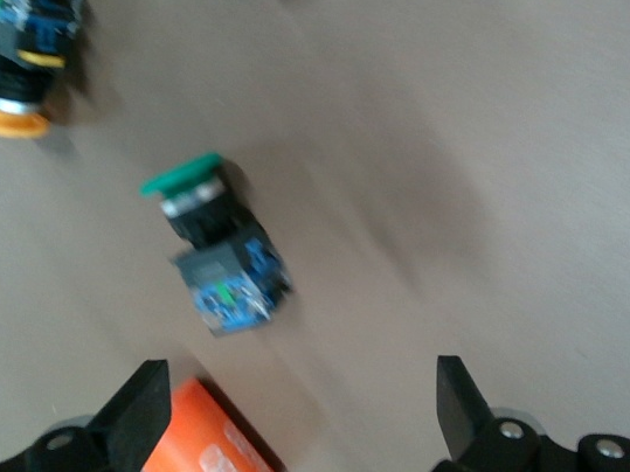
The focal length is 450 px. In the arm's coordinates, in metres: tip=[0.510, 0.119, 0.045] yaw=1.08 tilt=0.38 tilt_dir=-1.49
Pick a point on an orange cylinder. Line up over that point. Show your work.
Orange cylinder: at (202, 442)
Going straight down, the gripper lands at: (348, 296)
Gap right in the picture ~ -0.068 m
Gap up in the picture ~ -0.076 m
Picture right, in the arm's axes = (cos(yaw), sin(yaw)) = (cos(1.08), sin(1.08)) = (0.471, 0.882)
Picture up, in the arm's axes = (-sin(yaw), cos(yaw)) = (-0.882, 0.471)
Move = gap right * picture right + gap up * picture up = -0.068 * (0.471, 0.882) + (-0.076) * (-0.882, 0.471) = (0.035, -0.096) m
Target = tip + move = (0.510, 0.119) + (0.035, -0.096) = (0.545, 0.023) m
Length of the move = sqrt(0.035**2 + (-0.096)**2) = 0.102 m
Lined up before moving (within 0.02 m)? 0.102 >= 0.02, so no
